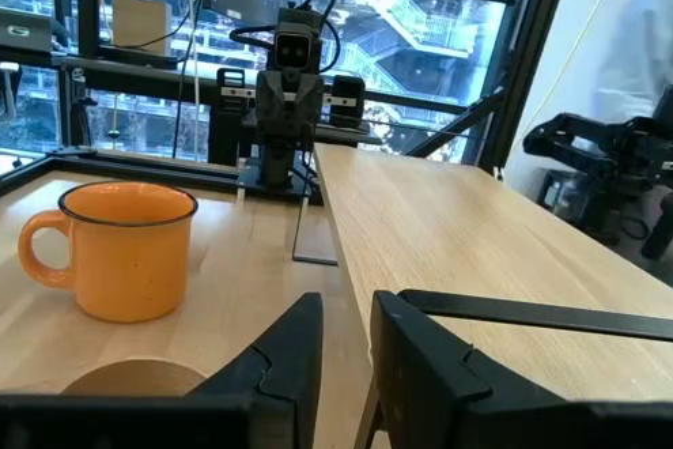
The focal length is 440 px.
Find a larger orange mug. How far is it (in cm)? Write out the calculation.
Position in the image: (128, 252)
Edges: (19, 236), (186, 260)
Apparent span = √((186 − 19)² + (260 − 236)²) = 169 px
Actual span ≈ 13.9 cm
Depth = focal length × actual span / apparent span = 440 × 13.9 / 169 = 36.2 cm
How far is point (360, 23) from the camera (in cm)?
201.4
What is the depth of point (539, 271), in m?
0.247
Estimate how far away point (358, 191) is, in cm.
34.1
